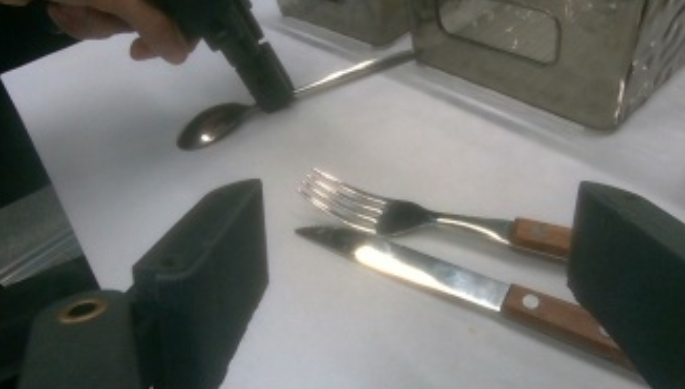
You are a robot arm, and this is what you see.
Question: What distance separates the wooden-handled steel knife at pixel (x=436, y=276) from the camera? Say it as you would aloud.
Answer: One hundred ninety-six millimetres

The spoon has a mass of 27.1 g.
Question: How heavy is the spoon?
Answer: 27.1 g

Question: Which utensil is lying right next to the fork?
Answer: The knife

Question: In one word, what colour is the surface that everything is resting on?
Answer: White

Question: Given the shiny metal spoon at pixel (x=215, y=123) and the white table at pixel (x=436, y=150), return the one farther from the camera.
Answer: The shiny metal spoon

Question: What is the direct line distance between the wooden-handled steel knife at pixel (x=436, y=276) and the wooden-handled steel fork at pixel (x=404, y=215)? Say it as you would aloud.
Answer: Thirty-eight millimetres

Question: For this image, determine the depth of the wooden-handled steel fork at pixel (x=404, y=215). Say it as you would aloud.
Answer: Two hundred twenty-three millimetres

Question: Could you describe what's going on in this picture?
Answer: A fork and a knife with brown wooden handles lie on a white surface, between the dark jaws of a gripper. Further back, a hand is near another black gripper that is touching a metal spoon. Translucent grey containers stand at the top right.

